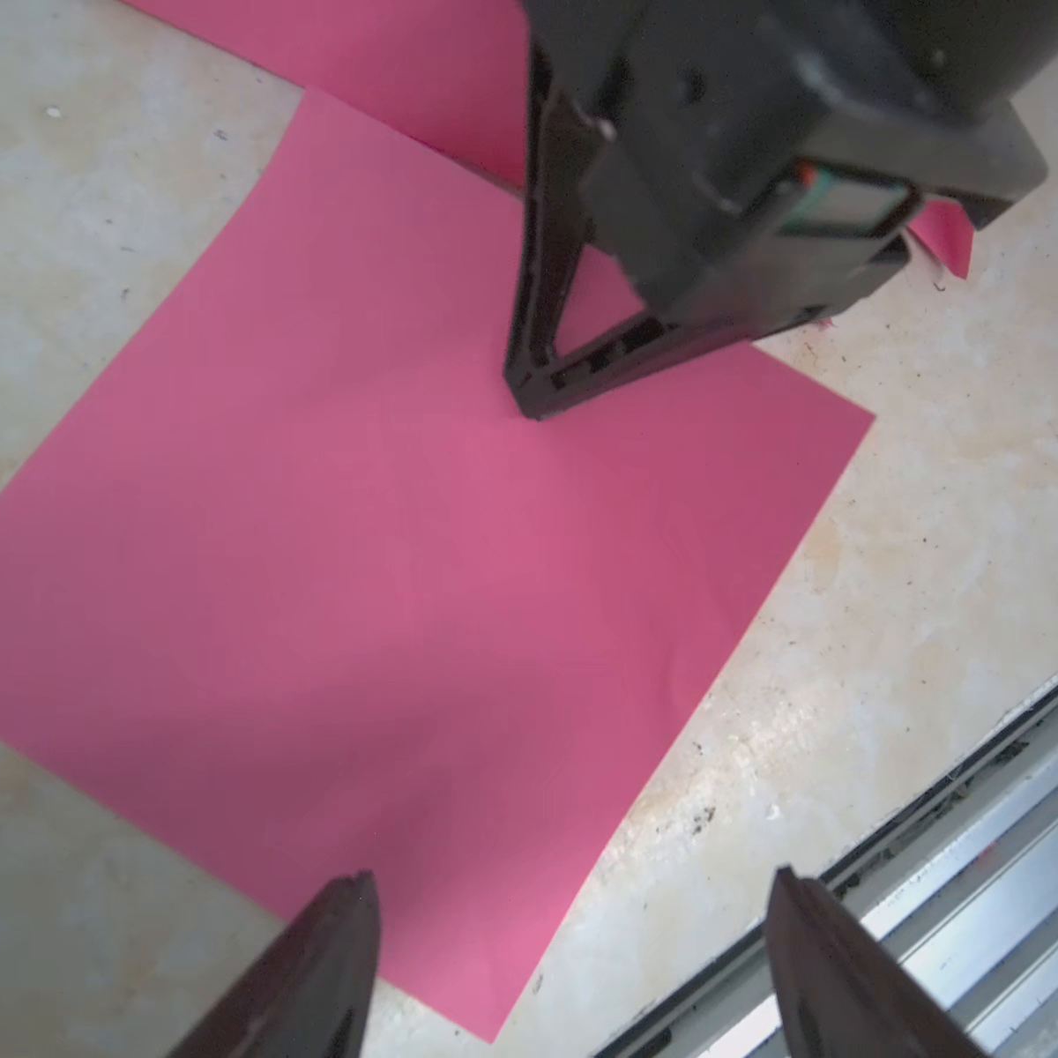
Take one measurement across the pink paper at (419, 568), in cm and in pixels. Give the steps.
Real size ≈ 18.9 cm
Opposite edges: (103, 373), (679, 729)
Size in pixels = √((679 - 103)² + (729 - 373)²) = 677 px
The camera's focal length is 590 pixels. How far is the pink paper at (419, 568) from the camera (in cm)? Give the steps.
Distance = focal length × real size / size in pixels = 590 × 18.9 / 677 = 16.5 cm
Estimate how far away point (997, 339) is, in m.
0.225
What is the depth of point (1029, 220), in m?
0.235
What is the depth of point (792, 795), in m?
0.186
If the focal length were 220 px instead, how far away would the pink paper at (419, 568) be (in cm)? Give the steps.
Distance = focal length × real size / size in pixels = 220 × 18.9 / 677 = 6.1 cm
